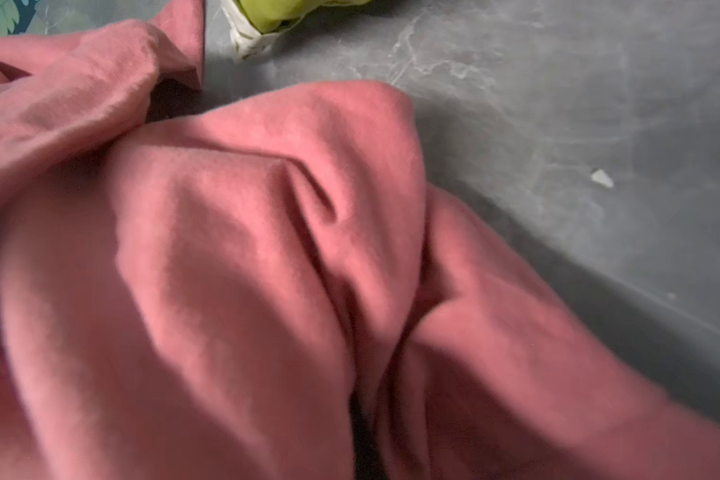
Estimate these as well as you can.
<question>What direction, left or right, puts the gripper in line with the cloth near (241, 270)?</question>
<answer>left</answer>
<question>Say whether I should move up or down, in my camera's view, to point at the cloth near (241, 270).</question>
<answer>up</answer>
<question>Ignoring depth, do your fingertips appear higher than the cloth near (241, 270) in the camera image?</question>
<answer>no</answer>
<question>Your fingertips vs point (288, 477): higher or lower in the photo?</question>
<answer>higher</answer>
